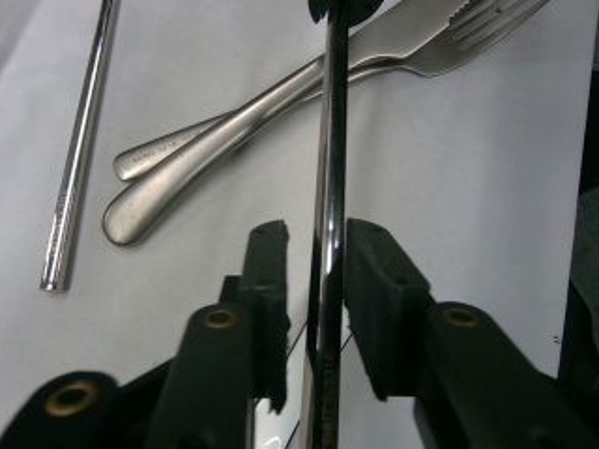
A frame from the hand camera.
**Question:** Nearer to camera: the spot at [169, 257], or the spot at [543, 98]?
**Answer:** Pretty sure it's the spot at [169, 257].

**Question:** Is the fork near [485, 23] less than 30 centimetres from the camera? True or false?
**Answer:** True

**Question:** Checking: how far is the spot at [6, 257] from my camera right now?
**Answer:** That's 15.1 centimetres.

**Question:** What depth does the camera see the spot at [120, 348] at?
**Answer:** Around 14.6 centimetres.

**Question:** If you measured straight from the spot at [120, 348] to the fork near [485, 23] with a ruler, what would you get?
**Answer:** Close to 20.5 centimetres.

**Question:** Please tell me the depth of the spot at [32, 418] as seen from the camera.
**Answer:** Somewhere near 5.2 centimetres.

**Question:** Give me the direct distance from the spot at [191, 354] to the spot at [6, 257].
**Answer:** Somewhere around 13.2 centimetres.

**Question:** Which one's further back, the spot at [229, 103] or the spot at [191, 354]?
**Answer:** Farther: the spot at [229, 103]

